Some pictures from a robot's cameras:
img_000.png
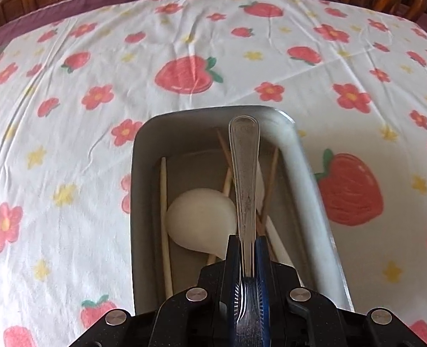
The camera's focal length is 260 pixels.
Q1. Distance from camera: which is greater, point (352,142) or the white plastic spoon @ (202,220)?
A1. point (352,142)

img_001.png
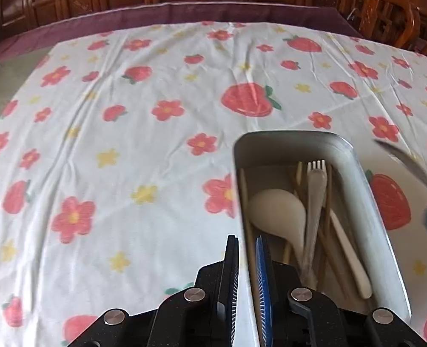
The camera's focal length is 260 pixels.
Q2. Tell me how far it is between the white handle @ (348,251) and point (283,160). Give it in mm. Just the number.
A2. 117

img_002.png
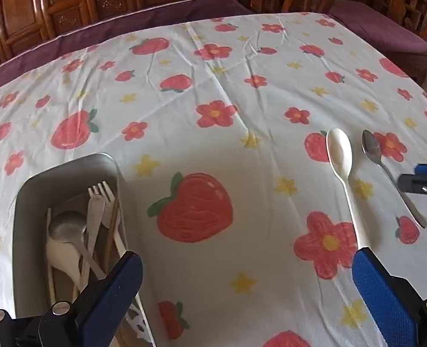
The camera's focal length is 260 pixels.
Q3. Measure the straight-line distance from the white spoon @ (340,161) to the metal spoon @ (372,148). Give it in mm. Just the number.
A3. 53

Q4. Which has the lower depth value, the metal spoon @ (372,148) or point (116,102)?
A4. metal spoon @ (372,148)

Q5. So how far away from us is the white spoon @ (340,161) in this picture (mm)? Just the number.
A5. 279

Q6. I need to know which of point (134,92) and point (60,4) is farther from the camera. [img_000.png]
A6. point (60,4)

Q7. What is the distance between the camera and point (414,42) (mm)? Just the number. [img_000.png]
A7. 409

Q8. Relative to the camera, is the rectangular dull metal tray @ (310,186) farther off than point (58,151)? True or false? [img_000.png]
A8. False.

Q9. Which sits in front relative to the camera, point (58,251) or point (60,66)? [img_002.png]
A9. point (58,251)

